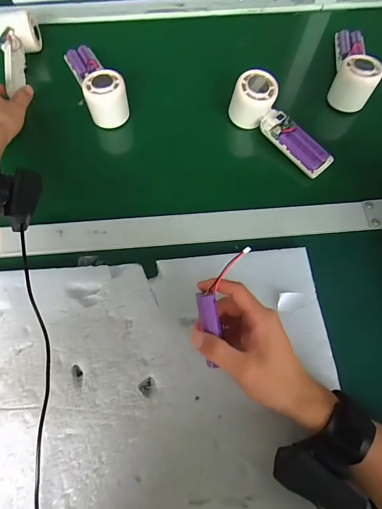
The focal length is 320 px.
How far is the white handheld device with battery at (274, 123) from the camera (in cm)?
44.0
